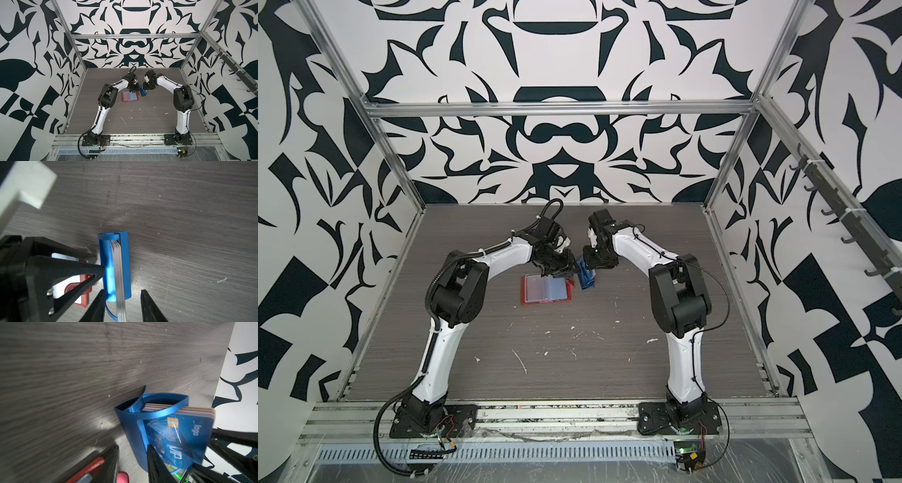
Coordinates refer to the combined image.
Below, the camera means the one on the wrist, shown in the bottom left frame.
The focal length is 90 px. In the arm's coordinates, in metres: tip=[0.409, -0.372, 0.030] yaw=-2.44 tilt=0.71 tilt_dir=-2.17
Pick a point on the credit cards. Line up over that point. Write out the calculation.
Credit cards: pixel (181, 433)
Going straight down, the gripper lands at: (123, 444)
Error right in the picture ≈ 0.029 m
Error up in the picture ≈ 0.027 m
Picture right, in the arm's axes = (cos(yaw), sin(yaw)) = (cos(-2.44), sin(-2.44)) = (-0.764, -0.645)
Picture up, in the arm's axes = (-sin(yaw), cos(yaw)) = (0.645, -0.764)
Move = error right × picture right + error up × picture up = 0.029 × (-0.764, -0.645) + 0.027 × (0.645, -0.764) = (-0.005, -0.039) m
Target = tip + move = (0.409, -0.372) + (-0.005, -0.039) = (0.404, -0.411) m
Distance to move = √((-0.005)² + (-0.039)²) = 0.039 m
Lined up before the move (within 0.02 m)? 0.039 ≥ 0.02, so no
